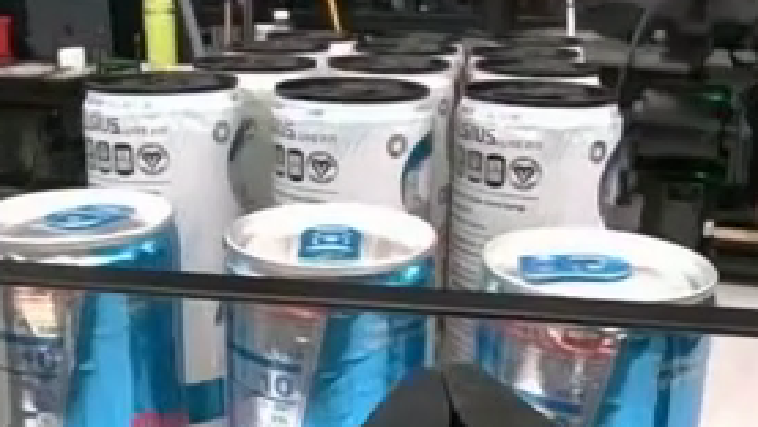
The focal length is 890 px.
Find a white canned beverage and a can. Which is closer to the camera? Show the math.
White canned beverage: pixel (351, 119), depth ≈ 28.6 cm
Can: pixel (321, 359), depth ≈ 19.5 cm
Comparison: 19.5 < 28.6
Closer to the camera: can
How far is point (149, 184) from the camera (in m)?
0.299
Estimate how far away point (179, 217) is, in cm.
30.3
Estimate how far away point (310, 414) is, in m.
0.202
